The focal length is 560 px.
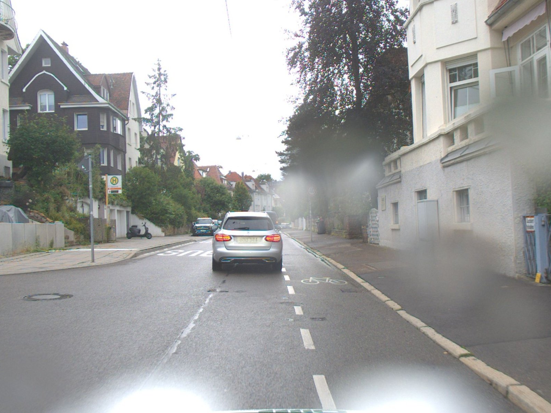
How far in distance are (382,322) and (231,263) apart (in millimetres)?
6137

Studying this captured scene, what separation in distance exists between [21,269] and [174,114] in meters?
46.0

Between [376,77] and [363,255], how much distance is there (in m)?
7.85

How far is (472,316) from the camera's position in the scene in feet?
23.9

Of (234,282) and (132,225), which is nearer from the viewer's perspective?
(234,282)

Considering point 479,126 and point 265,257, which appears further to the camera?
point 265,257

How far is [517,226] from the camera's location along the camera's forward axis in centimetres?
968

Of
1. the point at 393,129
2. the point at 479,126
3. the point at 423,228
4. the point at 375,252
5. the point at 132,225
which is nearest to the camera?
the point at 479,126

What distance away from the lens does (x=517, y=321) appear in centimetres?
684

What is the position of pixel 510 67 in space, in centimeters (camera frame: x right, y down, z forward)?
(553, -312, 1309)

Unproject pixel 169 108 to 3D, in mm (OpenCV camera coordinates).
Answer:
(-10815, -9487, 56652)

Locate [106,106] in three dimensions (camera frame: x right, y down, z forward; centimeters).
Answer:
(-1509, -847, 4951)

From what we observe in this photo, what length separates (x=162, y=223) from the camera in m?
48.7

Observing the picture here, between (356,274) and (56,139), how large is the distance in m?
19.5

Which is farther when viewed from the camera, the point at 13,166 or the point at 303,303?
the point at 13,166

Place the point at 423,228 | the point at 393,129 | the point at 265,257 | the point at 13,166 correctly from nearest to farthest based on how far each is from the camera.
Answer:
1. the point at 265,257
2. the point at 423,228
3. the point at 393,129
4. the point at 13,166

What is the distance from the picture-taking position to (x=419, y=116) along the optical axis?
51.9ft

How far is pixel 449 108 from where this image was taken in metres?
14.4

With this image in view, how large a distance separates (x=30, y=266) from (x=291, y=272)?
7021mm

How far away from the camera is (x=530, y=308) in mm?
7265

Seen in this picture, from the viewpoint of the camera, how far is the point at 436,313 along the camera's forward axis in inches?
302

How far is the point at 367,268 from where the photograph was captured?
42.8 feet

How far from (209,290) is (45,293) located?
284 centimetres
